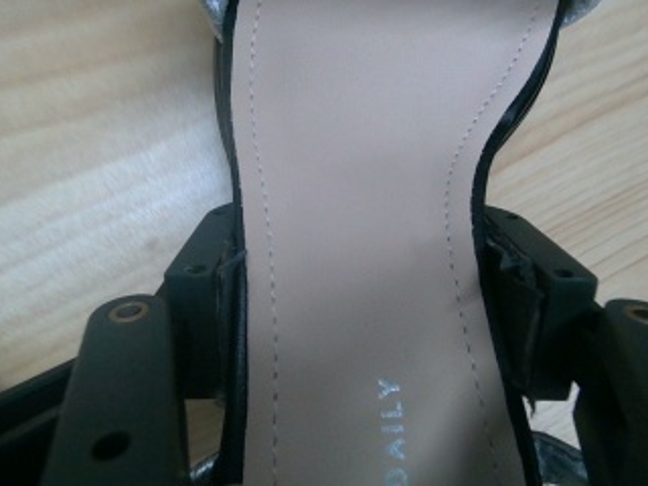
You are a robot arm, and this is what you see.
I want to know how far the tan insole at 361,152 is from pixel 227,71. (Unit: meters)

0.033 m

I want to know how far pixel 454,389 is from pixel 418,136. (Unit: meters)

0.051 m

I want to know how far pixel 57,146 is from pixel 59,237. (Unit: meters)

0.024 m

